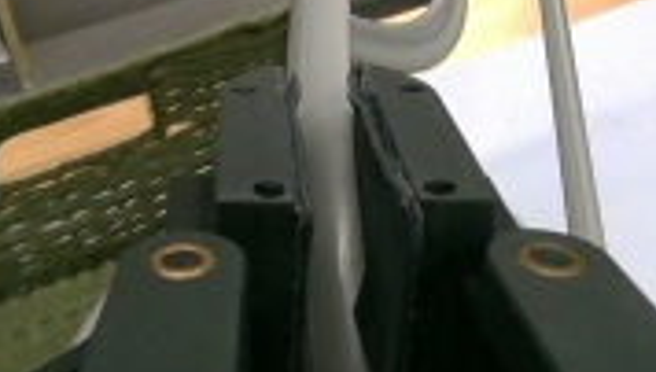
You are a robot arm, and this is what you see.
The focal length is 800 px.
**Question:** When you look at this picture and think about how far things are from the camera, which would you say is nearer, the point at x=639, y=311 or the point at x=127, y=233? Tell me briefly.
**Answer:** Should be the point at x=639, y=311.

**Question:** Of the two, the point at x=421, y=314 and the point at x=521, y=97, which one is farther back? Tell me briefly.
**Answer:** The point at x=521, y=97.

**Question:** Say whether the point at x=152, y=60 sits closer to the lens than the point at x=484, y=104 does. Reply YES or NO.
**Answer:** YES

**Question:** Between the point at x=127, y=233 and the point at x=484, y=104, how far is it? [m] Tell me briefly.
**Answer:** About 0.234 m apart.

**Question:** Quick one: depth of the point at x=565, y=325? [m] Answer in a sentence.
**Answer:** That's 0.068 m.

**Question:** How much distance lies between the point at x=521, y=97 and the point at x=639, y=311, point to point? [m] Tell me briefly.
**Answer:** Roughly 0.456 m.

